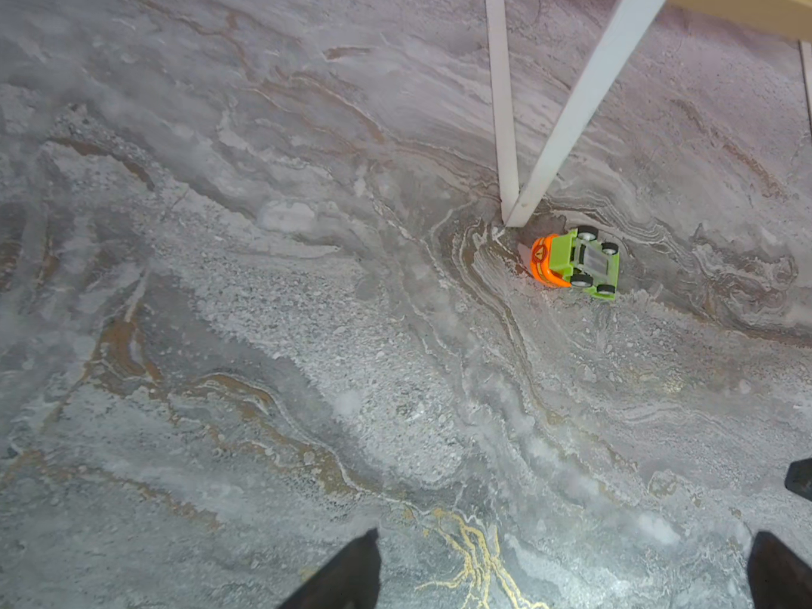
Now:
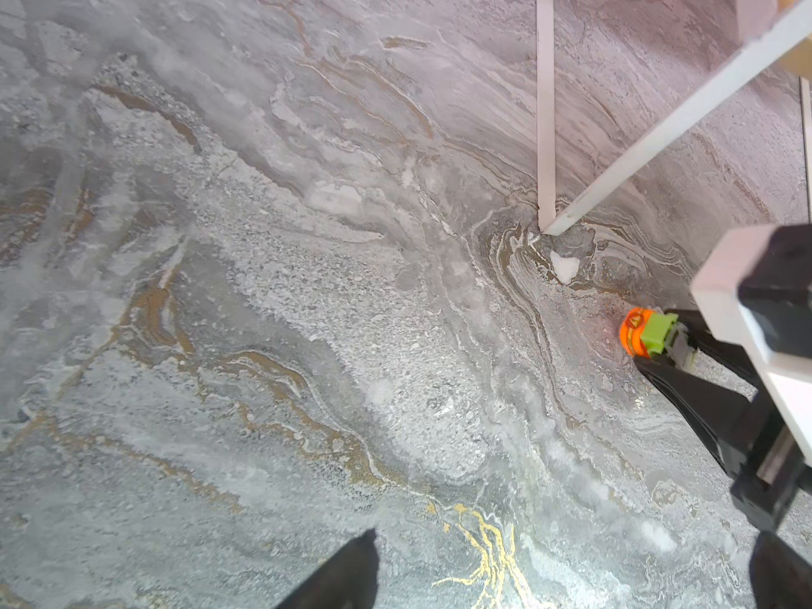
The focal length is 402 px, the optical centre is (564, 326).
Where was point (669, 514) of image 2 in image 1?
[669, 505]
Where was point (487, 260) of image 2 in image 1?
[449, 260]
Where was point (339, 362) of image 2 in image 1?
[304, 377]
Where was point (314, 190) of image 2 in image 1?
[266, 211]
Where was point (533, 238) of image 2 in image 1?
[498, 232]
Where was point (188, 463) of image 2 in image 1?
[165, 485]
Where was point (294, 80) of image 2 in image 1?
[238, 106]
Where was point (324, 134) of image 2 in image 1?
[273, 154]
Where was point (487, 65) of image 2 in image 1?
[436, 60]
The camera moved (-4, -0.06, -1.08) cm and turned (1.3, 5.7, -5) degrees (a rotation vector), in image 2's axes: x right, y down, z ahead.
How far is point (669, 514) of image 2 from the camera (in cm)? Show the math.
In image 1: (669, 505)
Lens distortion: small, but non-square pixels can throw off triangulation
Depth by eye ≈ 27.6 cm
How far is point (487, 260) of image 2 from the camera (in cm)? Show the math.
In image 1: (449, 260)
Lens distortion: small
With the camera's turn undone = (449, 260) rotated by (-1.3, -5.7, 5) degrees = (411, 255)
Disparity in x = 411 − 487 = -76 px
Pixels from centre = 411 − 564 = -153 px
Depth = (focal length × move right − pixels from centre × move ahead) ÷ disparity = (402 × (-4) − (-153) × (-1.08)) ÷ (-76) = (-1608 − 165.24) ÷ (-76) = -1773.24 ÷ (-76) = 23.3 cm
